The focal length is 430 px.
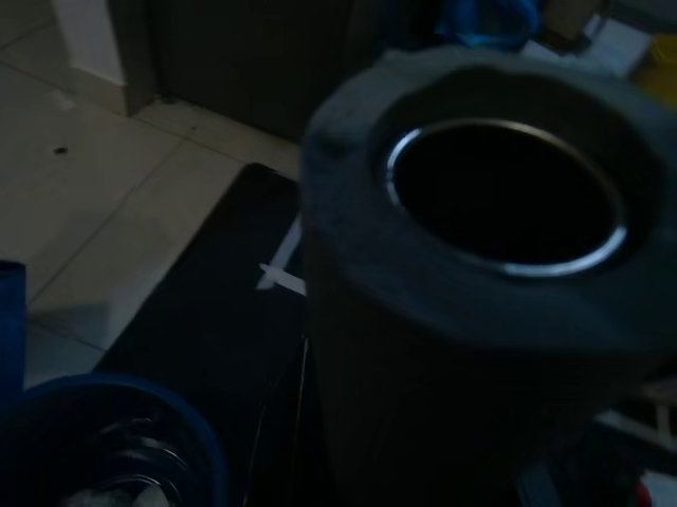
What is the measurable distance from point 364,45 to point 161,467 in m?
0.877

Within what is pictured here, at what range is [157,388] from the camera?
18.98 inches

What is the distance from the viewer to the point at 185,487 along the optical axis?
2.068 feet

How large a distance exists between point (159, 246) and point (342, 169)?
3.011 ft

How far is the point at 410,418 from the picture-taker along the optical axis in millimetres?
69

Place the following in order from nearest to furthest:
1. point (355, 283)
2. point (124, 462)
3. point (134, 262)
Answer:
point (355, 283)
point (124, 462)
point (134, 262)

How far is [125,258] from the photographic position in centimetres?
87.3

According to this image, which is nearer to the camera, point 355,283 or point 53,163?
point 355,283

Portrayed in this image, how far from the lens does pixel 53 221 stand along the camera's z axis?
0.882 metres

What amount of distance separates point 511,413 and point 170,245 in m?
0.929

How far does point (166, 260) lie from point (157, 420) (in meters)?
0.396

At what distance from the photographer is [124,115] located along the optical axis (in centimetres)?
108.6

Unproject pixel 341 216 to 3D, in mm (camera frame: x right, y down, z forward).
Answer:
(0, -6, 62)

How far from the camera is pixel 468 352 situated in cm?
5.6

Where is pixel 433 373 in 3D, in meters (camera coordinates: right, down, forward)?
(0.013, 0.017, 0.060)

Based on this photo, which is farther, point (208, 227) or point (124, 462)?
point (208, 227)

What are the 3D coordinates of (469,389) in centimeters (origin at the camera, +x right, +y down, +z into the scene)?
(1.8, 1.9, 6.1)

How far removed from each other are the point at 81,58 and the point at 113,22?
0.162m

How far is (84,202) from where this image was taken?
36.22 inches

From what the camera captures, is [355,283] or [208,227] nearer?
[355,283]

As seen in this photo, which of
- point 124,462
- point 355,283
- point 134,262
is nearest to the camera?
point 355,283

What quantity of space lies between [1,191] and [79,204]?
152 mm

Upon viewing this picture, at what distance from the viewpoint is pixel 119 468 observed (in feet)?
2.114
